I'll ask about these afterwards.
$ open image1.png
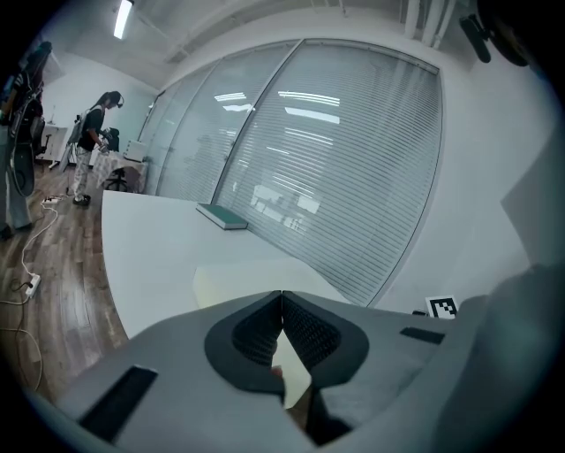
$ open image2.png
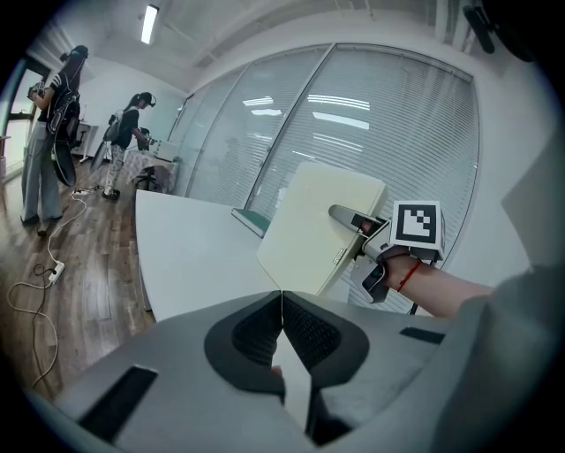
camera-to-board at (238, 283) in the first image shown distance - 0.223 m
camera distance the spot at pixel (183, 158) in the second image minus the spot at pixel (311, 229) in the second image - 1.293 m
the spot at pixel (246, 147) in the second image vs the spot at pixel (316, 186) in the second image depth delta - 0.588 m
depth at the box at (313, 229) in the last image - 0.287 m
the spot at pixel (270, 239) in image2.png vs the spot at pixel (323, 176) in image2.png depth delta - 0.087 m
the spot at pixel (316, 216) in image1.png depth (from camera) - 0.594 m
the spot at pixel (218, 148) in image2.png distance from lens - 1.090 m
